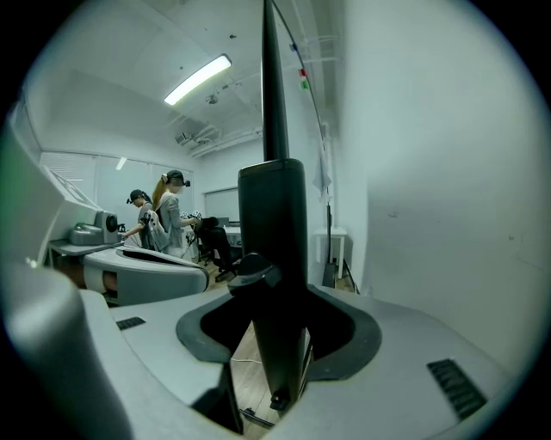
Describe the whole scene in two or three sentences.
A fisheye view shows a white-walled room with a tall black column rising from pale grey equipment in the foreground. On the left, people wearing dark headgear are near more grey and white equipment. A bright light fixture and exposed pipes or ducts are visible overhead.
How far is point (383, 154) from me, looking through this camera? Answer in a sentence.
The camera depth at point (383, 154) is 0.8 m.
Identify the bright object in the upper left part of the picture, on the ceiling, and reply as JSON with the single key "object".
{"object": "ceiling light"}
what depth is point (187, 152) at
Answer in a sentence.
In this image, the depth of point (187, 152) is roughly 3.0 m.
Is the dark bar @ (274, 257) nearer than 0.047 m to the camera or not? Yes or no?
No.
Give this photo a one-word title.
Workspace
